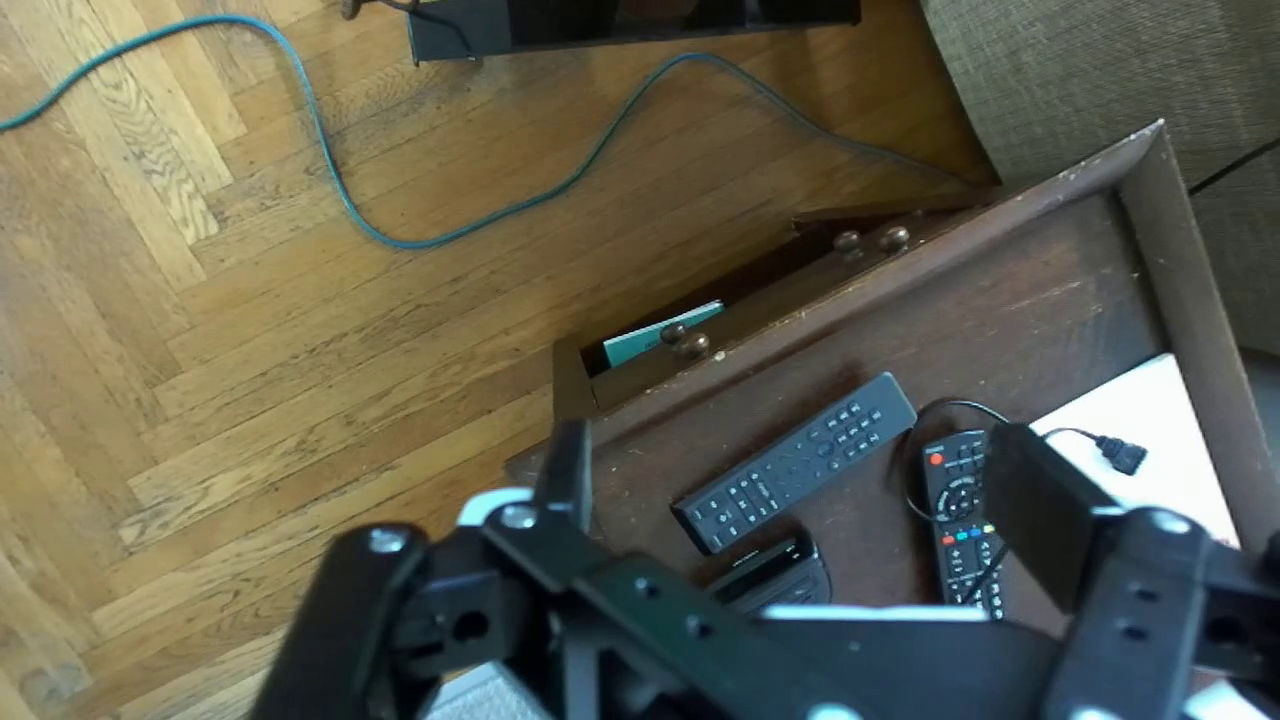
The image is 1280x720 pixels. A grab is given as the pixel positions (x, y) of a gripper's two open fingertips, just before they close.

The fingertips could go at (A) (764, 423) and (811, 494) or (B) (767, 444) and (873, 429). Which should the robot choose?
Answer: A

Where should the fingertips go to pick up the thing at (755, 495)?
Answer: [[770, 401], [822, 503]]

